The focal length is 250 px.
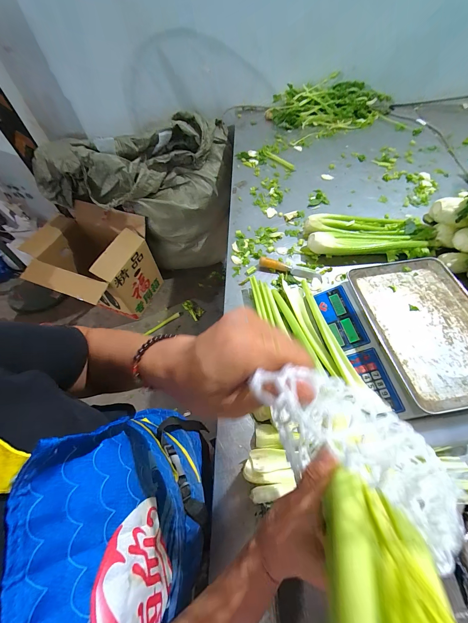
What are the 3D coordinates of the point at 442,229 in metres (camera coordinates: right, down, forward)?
(0.596, -0.235, 0.713)

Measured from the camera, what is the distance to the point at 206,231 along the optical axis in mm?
1418

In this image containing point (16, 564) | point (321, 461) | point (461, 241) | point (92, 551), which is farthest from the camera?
point (461, 241)

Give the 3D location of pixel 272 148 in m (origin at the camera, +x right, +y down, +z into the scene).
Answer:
(0.165, -0.699, 1.071)

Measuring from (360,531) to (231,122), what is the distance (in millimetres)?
1629

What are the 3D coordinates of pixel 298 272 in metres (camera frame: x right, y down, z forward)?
(0.184, -0.110, 0.710)

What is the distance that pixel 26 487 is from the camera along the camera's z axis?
0.149 m

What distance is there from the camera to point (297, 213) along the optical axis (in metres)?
0.848

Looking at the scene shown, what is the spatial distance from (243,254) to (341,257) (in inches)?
11.54

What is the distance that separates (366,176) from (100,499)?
3.863ft

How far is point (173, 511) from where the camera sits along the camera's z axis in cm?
29.4

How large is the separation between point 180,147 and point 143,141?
0.170 m

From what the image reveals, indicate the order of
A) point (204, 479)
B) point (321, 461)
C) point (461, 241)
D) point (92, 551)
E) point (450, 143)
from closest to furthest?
point (92, 551)
point (321, 461)
point (204, 479)
point (461, 241)
point (450, 143)

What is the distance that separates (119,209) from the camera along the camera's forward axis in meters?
1.295

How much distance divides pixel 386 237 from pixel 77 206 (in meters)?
1.532

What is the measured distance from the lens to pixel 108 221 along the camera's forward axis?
1.336m

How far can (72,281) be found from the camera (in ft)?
3.989

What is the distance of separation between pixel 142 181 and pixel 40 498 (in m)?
1.301

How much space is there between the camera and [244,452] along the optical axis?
0.488 metres

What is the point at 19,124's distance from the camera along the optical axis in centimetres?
122.0

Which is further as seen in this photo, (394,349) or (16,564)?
(394,349)

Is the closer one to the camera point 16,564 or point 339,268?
point 16,564

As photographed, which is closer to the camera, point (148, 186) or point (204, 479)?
point (204, 479)
